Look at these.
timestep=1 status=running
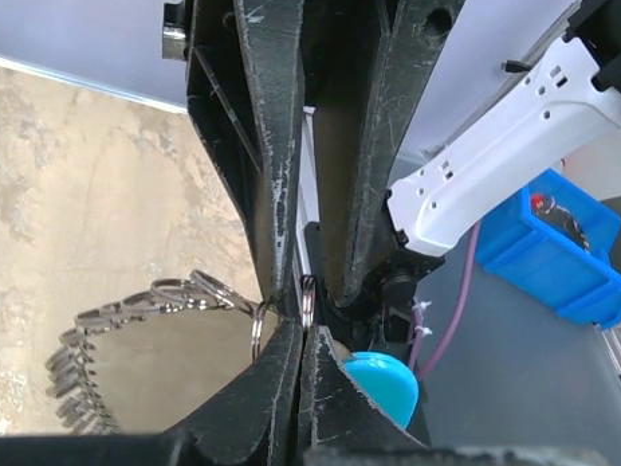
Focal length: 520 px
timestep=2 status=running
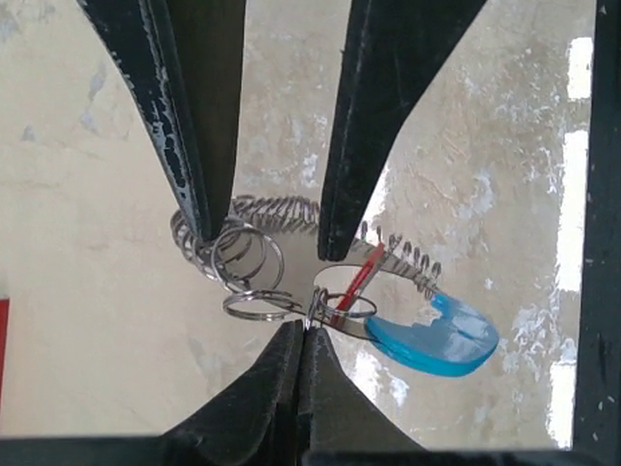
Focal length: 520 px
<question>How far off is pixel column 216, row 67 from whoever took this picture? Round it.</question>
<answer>The camera is separated from pixel column 216, row 67 by 9 centimeters.</answer>
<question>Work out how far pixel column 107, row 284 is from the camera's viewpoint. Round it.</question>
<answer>Pixel column 107, row 284 lies at roughly 52 centimeters from the camera.</answer>
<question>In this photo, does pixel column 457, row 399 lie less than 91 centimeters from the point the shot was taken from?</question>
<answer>yes</answer>
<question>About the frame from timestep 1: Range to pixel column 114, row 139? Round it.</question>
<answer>The depth of pixel column 114, row 139 is 56 centimeters.</answer>
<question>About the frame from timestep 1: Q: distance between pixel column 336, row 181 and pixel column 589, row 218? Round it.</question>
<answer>Going straight from pixel column 336, row 181 to pixel column 589, row 218 covers 76 centimeters.</answer>
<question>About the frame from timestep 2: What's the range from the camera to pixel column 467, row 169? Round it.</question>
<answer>Relative to the camera, pixel column 467, row 169 sits at a depth of 42 centimeters.</answer>
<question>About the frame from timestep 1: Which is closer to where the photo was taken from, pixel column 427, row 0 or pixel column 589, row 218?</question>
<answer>Between pixel column 427, row 0 and pixel column 589, row 218, the one closer to the camera is pixel column 427, row 0.</answer>
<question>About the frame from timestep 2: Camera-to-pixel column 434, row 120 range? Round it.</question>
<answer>Looking through the camera, pixel column 434, row 120 is about 43 centimeters away.</answer>
